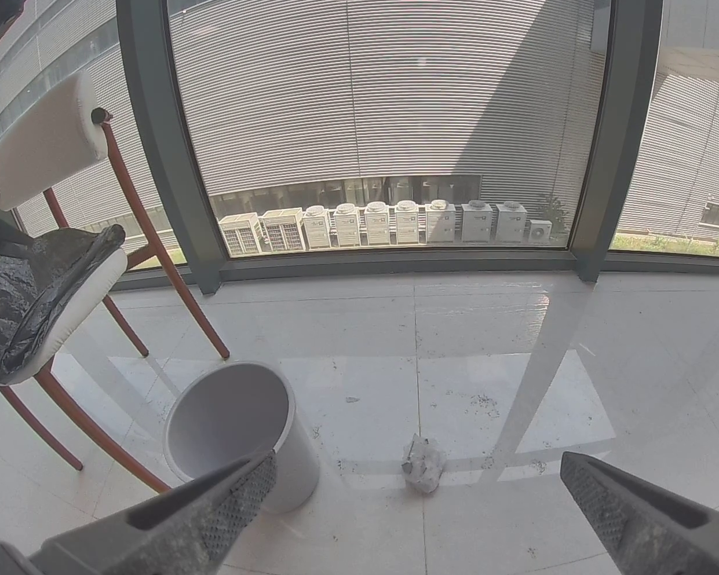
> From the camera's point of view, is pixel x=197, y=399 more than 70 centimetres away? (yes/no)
no
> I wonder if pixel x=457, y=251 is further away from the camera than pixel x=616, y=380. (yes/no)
yes
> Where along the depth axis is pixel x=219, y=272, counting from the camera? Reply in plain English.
Depth: 119.0 centimetres.
